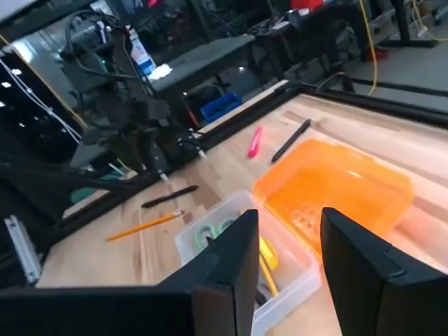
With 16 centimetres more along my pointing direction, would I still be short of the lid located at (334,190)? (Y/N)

Y

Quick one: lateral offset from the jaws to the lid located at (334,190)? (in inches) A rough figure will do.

4 inches right

